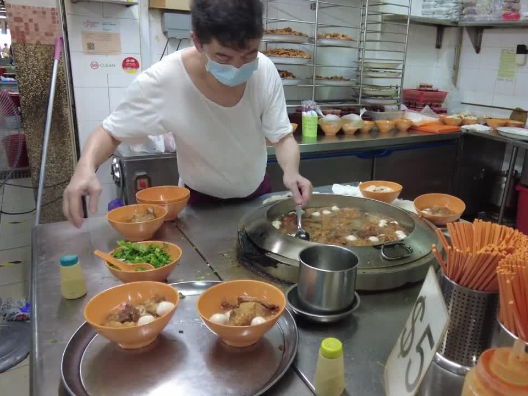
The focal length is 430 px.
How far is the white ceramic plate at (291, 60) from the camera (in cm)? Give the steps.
Opposite edges: (269, 58), (310, 60)
True size: about 33.8 cm
Apparent size = sqrt((310 - 269)^2 + (60 - 58)^2) = 41 px
Depth = focal length * true size / apparent size = 430 * 33.8 / 41 = 354.5 cm
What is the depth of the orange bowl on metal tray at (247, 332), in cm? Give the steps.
Opposite edges: (196, 308), (285, 308)
True size: about 21.6 cm
Apparent size = 285 - 196 = 89 px
Depth = focal length * true size / apparent size = 430 * 21.6 / 89 = 104.4 cm
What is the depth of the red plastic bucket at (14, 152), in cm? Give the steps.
Opposite edges: (13, 133), (19, 168)
True size: about 22.0 cm
Apparent size = sqrt((19 - 13)^2 + (168 - 133)^2) = 36 px
Depth = focal length * true size / apparent size = 430 * 22.0 / 36 = 262.8 cm
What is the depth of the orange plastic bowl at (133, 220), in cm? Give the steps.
Opposite edges: (106, 218), (165, 218)
True size: about 20.5 cm
Apparent size = 165 - 106 = 59 px
Depth = focal length * true size / apparent size = 430 * 20.5 / 59 = 149.4 cm
